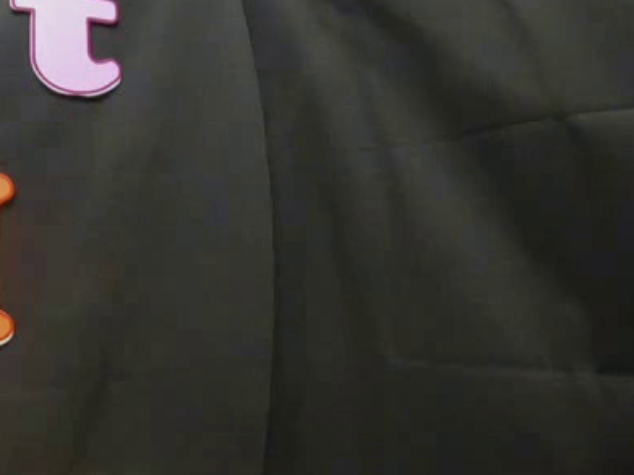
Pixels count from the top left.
**What's the distance from my viewpoint to point (39, 23)? Round it. Spell it out.**
seventy-one centimetres

**What's the distance from my viewpoint to point (200, 402)? Round it. Spell it out.**
eighty-three centimetres

**What's the distance from my viewpoint to point (368, 276)? Round it. Spell it out.**
eighty-three centimetres

**What's the distance from my viewpoint to point (179, 46)? Round it. Spell it out.**
eighty-eight centimetres

**What's the distance from my viewpoint to point (370, 42)? Round it. Spell it out.**
eighty-six centimetres

**What's the distance from my viewpoint to point (78, 407)? Round it. Spell it out.**
seventy centimetres

